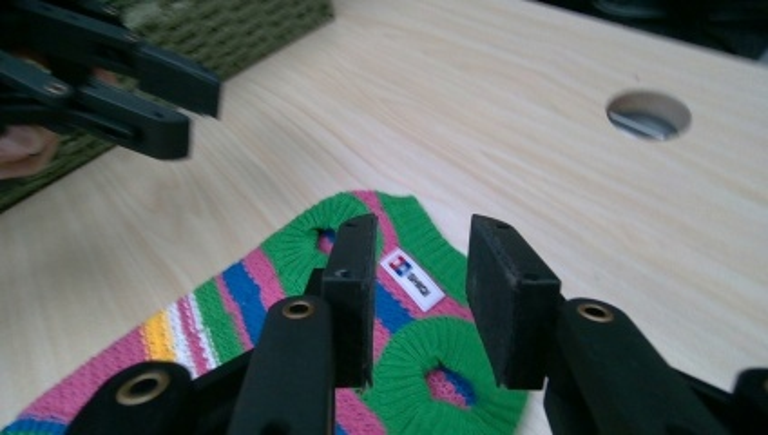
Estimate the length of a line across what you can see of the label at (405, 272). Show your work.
Physical span ~ 3.5 cm
Edge pixels: (390, 255), (434, 303)
Span in pixels = sqrt((434 - 390)**2 + (303 - 255)**2) = 65 px
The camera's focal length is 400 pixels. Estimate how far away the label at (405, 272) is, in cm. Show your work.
Depth = focal length * physical span / span in pixels = 400 * 3.5 / 65 = 21.5 cm
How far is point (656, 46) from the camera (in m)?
0.30
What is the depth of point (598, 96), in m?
0.28
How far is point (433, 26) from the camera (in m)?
0.36
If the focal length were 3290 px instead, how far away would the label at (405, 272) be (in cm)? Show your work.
Depth = focal length * physical span / span in pixels = 3290 * 3.5 / 65 = 177.2 cm
